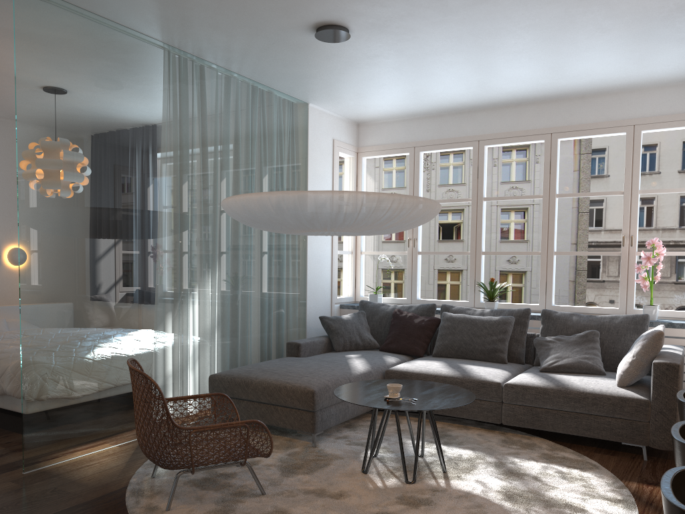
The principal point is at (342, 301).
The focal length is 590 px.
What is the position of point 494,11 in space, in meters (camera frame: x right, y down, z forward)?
(0.93, -1.76, 3.60)

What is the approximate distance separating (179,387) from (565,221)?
5795 cm

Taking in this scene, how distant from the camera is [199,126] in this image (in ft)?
14.8

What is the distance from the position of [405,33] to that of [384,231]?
1.36 meters

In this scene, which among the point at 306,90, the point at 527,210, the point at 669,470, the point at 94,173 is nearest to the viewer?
the point at 669,470

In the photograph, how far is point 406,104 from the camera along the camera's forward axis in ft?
18.7

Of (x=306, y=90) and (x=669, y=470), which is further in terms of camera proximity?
(x=306, y=90)

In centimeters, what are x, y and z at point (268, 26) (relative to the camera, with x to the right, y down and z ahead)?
(-48, -180, 388)

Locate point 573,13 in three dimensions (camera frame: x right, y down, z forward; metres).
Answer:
(1.41, -1.76, 3.62)

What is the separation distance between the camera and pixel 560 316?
4924 mm

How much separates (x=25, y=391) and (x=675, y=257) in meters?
57.8

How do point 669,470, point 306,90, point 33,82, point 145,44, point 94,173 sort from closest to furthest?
point 669,470 → point 33,82 → point 94,173 → point 145,44 → point 306,90

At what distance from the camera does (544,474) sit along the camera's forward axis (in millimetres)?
3512

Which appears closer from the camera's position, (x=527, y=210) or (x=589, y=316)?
(x=589, y=316)

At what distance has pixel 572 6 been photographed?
11.5 ft

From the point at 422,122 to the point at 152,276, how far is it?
11.0 ft

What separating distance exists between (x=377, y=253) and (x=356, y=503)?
12.4 feet

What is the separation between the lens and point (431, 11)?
3608 millimetres

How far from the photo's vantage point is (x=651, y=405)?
3.79 m

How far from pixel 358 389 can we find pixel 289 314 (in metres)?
2.08

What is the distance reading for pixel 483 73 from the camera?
15.7 ft

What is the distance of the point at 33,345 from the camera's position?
3461mm

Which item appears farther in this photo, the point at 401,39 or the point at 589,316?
the point at 589,316
